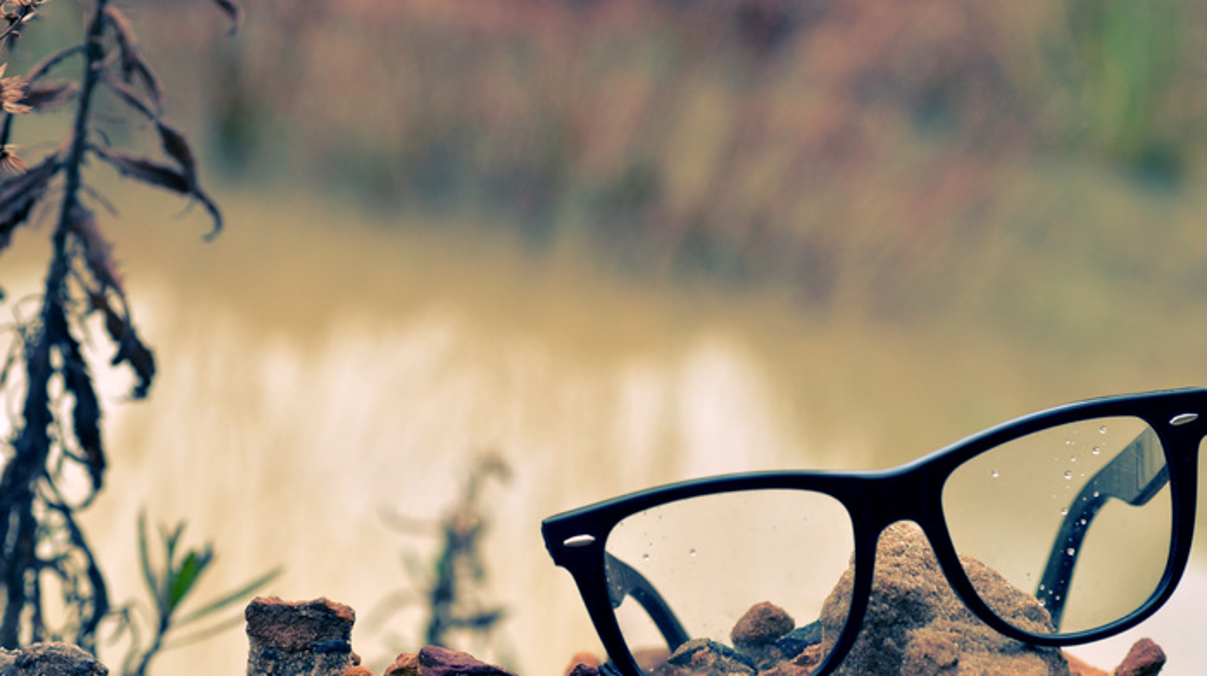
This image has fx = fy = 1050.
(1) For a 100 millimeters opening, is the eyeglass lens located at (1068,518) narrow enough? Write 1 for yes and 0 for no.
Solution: 1
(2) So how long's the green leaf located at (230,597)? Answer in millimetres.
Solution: Approx. 34 millimeters
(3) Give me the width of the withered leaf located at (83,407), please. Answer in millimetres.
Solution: Approx. 7 millimeters
